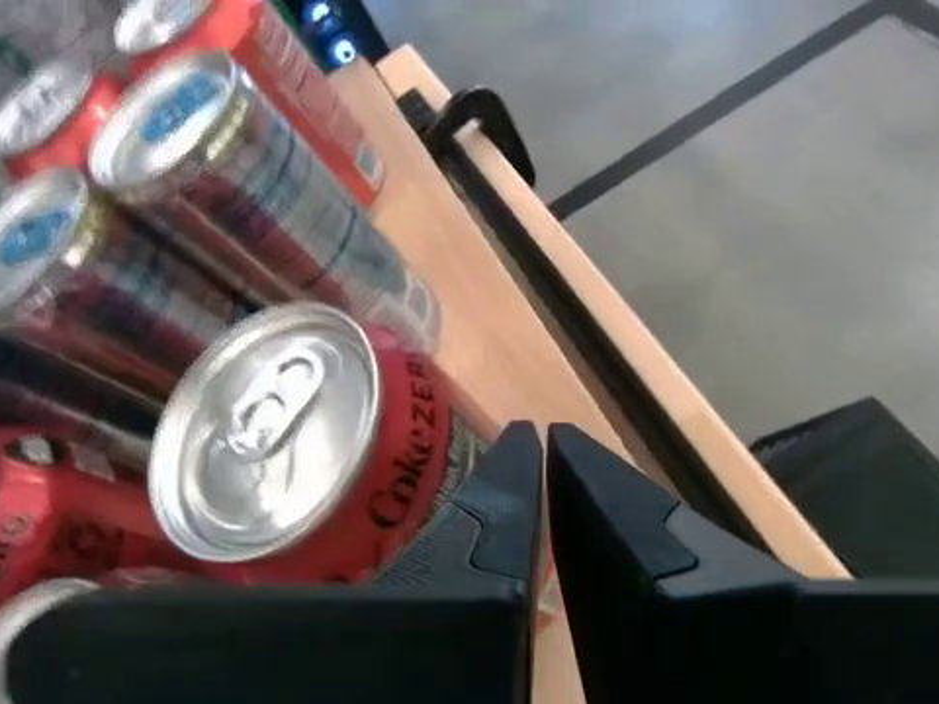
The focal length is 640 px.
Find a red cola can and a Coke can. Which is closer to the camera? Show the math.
Red cola can: pixel (325, 437), depth: about 12.2 cm
Coke can: pixel (51, 114), depth: about 24.9 cm
Compare the depths: 12.2 < 24.9
Answer: red cola can
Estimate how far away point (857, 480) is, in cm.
63.7
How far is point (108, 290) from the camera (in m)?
0.179
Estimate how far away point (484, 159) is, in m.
0.532
